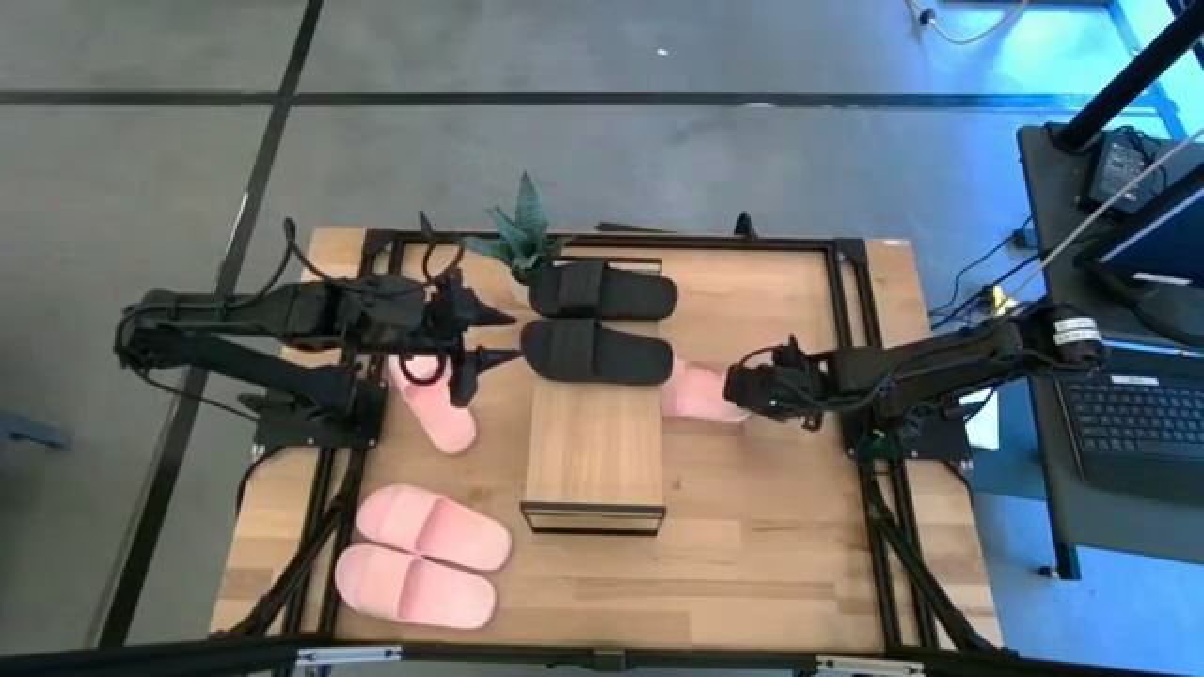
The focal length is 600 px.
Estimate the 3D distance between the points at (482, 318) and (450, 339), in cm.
8.6
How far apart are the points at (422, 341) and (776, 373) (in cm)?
47.5
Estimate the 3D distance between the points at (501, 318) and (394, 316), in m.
0.195
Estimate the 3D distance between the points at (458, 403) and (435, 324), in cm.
9.9
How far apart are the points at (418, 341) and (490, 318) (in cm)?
11.5
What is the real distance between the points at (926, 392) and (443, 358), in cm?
68.6
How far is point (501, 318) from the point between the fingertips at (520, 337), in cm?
3.5
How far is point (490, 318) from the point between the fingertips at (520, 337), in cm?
4.7
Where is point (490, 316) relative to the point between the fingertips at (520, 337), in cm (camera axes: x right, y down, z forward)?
-3.9, -2.7, -1.0
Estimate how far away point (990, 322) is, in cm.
71.6
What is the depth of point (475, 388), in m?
0.703
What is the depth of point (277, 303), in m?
0.669
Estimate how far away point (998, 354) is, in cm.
70.3
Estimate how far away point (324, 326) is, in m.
0.663
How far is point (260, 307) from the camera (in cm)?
67.4
